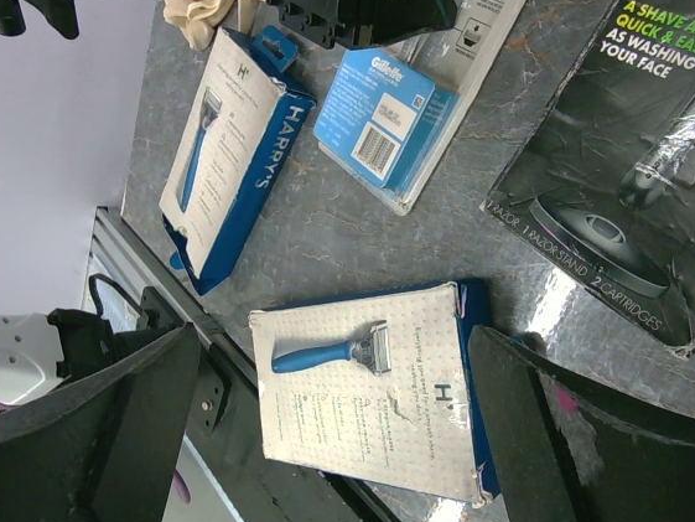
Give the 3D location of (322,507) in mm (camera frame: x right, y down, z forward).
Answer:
(-19, 191, 370)

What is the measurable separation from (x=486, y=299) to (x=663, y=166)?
117 mm

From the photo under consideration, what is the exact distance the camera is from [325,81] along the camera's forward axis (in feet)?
1.203

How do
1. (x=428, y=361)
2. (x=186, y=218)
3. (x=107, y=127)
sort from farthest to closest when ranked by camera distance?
(x=107, y=127), (x=186, y=218), (x=428, y=361)

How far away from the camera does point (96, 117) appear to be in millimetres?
656

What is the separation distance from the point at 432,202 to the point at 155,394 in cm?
22.2

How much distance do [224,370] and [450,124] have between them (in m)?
0.313

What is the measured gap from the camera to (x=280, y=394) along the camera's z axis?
0.354 meters

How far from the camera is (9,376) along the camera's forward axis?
0.369 m

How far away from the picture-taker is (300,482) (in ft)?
1.274

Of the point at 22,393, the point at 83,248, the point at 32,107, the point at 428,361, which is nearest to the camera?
the point at 428,361

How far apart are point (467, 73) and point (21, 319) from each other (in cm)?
40.0

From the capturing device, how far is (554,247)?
7.78 inches

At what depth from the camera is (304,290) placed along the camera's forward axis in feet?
1.264

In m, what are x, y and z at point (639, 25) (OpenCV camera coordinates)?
(0.106, -0.085, 0.178)

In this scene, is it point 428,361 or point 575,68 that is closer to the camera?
point 575,68

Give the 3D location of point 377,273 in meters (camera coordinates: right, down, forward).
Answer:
(0.020, 0.009, 0.332)

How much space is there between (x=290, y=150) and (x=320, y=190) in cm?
4.9

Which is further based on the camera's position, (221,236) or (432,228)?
(221,236)

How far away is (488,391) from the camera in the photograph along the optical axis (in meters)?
0.133

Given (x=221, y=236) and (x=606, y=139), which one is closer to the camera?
(x=606, y=139)

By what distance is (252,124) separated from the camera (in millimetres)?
379

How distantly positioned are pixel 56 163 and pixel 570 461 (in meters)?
0.734
